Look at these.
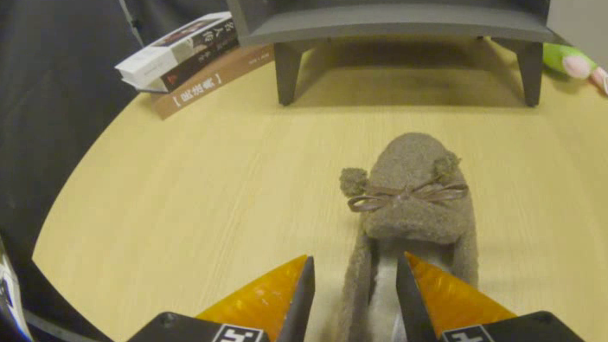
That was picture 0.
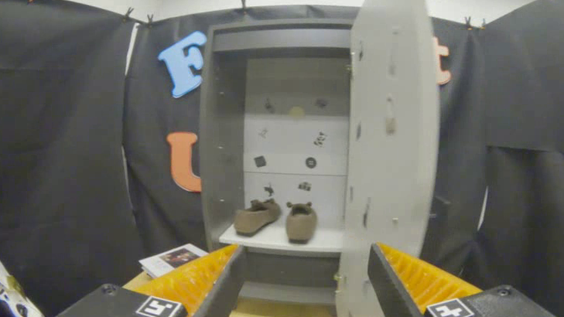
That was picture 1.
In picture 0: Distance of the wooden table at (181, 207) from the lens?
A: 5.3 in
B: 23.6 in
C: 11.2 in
C: 11.2 in

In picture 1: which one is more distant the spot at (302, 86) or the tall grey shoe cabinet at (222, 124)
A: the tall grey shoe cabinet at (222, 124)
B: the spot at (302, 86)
B: the spot at (302, 86)

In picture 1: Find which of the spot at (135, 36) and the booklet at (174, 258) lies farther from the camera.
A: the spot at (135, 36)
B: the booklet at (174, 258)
A: the spot at (135, 36)

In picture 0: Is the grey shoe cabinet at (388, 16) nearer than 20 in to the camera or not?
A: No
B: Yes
B: Yes

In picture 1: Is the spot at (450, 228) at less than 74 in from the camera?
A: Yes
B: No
A: Yes

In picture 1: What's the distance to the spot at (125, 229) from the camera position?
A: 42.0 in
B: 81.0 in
A: 42.0 in

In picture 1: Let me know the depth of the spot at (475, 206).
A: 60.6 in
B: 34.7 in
B: 34.7 in

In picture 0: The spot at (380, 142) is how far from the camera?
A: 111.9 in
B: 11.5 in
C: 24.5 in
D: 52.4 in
B: 11.5 in

